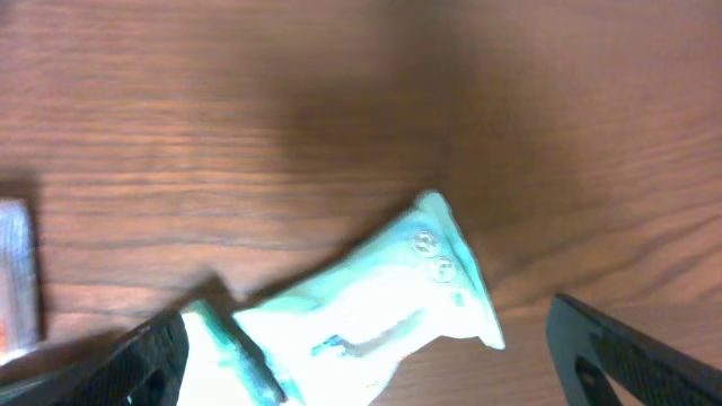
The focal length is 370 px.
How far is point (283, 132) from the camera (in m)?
0.20
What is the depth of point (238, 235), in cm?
19.5
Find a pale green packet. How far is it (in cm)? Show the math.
Position in the image: (399, 297)
Edges: (283, 386), (476, 261)
Size in pixels = √((476 - 283)² + (386 - 261)²) = 230 px
True size ≈ 11.2 cm
Depth = focal length × true size / size in pixels = 370 × 11.2 / 230 = 18.0 cm
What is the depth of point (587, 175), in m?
0.22
